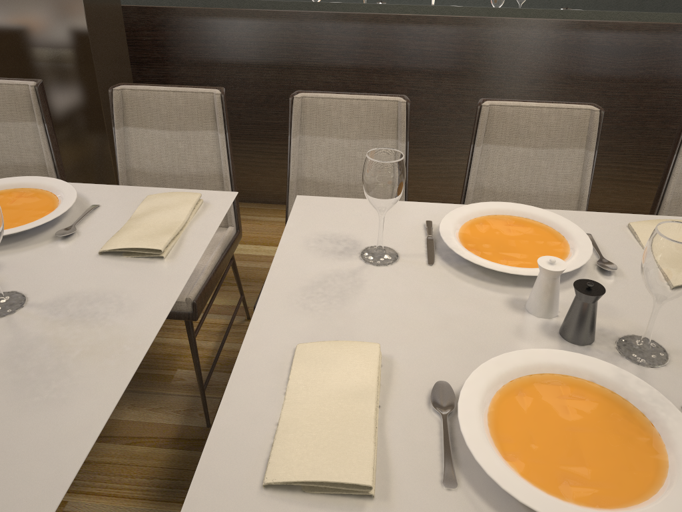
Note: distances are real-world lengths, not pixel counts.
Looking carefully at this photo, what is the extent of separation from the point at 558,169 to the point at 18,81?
171 cm

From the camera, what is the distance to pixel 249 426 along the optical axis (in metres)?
0.84

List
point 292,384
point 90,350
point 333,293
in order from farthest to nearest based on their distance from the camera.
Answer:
point 333,293, point 90,350, point 292,384

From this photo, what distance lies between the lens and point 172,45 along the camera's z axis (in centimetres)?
279

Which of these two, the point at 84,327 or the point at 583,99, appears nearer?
the point at 84,327

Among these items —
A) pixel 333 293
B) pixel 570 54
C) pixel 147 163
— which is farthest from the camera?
pixel 570 54

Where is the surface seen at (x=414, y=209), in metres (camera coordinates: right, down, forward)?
(0.18, -0.05, 1.45)

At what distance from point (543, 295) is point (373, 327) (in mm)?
311

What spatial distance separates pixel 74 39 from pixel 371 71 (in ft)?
4.16

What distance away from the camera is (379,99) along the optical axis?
1767 mm

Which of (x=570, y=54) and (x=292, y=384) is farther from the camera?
(x=570, y=54)

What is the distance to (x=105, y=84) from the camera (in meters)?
2.36

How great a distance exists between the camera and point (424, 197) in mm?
3050

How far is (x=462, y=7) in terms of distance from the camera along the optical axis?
274cm

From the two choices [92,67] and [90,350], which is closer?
[90,350]

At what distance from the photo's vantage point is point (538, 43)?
2.64m

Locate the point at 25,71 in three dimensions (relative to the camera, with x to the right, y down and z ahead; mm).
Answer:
(-1232, -625, 2306)

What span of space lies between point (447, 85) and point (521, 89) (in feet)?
1.12

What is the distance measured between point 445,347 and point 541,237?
1.44 feet

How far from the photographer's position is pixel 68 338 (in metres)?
1.00

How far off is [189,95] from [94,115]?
0.76m

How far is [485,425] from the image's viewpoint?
0.82m

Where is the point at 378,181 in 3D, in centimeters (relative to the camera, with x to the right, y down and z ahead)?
(7, -10, 112)
